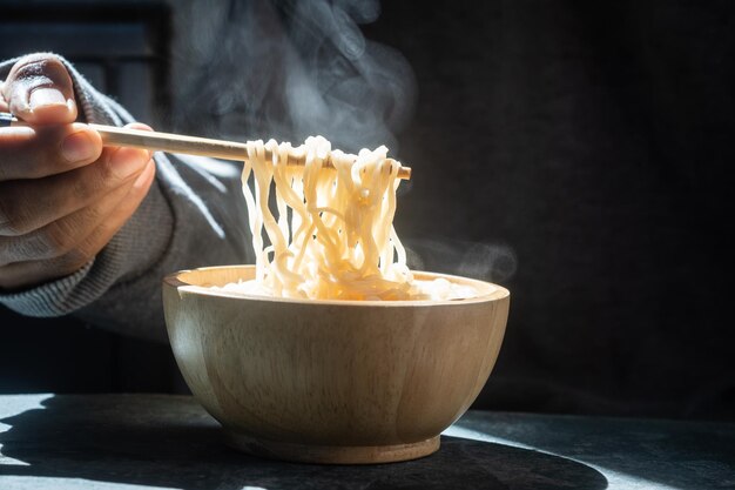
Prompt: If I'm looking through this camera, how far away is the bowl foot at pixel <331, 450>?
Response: 21.2 inches

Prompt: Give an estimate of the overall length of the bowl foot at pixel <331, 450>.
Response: 3.0 inches

